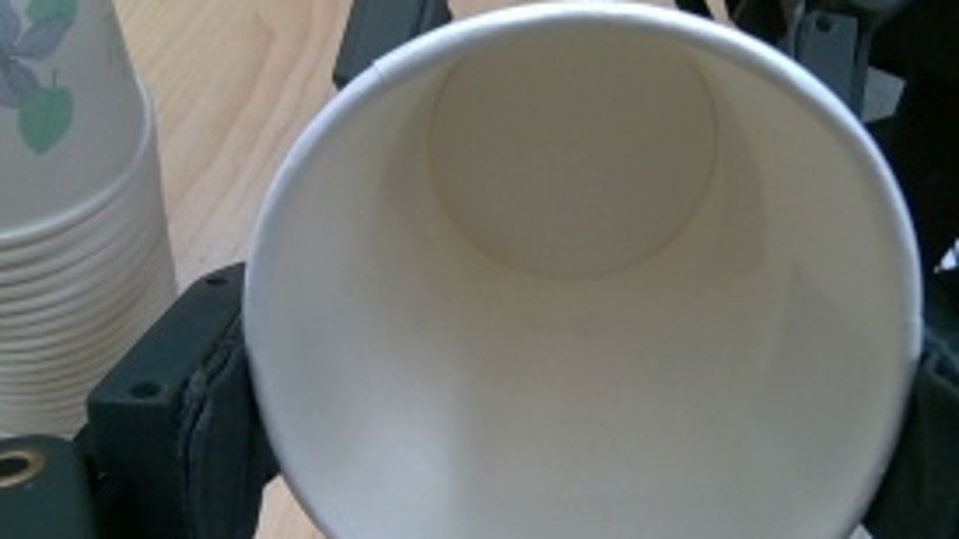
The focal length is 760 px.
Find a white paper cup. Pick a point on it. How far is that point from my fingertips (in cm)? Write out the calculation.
Where the fingertips would meet: at (529, 311), depth ≈ 11.2 cm
White paper cup: at (582, 285), depth ≈ 15.1 cm
Forward = object depth − fingertip depth = 15.1 − 11.2 = 3.9 cm
Right of the fingertips ≈ 1.4 cm
Down from the fingertips ≈ -0.5 cm
Straight-line distance = √(forward² + right² + down²) = √(3.9² + 1.4² + (-0.5)²) = 4.2 cm
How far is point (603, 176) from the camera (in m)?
0.138
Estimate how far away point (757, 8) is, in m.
0.117
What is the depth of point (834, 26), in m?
0.094
